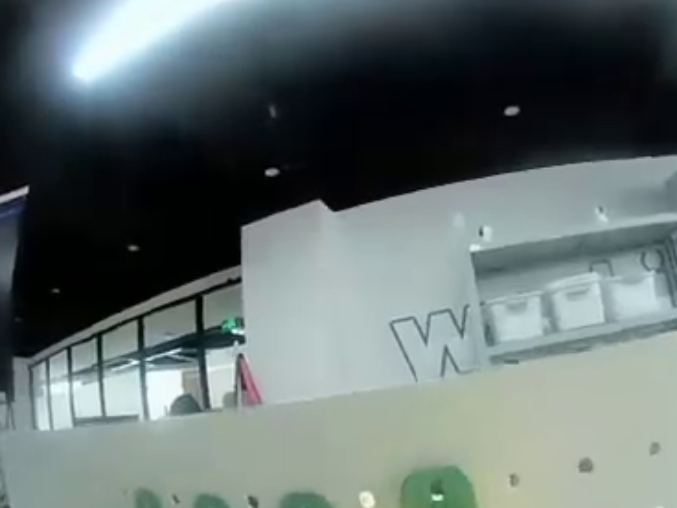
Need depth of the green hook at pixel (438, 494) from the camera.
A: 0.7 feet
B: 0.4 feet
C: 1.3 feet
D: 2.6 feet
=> B: 0.4 feet
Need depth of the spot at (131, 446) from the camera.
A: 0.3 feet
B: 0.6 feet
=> B: 0.6 feet
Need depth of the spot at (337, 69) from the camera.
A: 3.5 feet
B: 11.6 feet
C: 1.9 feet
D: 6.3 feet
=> D: 6.3 feet
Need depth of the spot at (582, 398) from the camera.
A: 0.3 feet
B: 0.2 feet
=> A: 0.3 feet
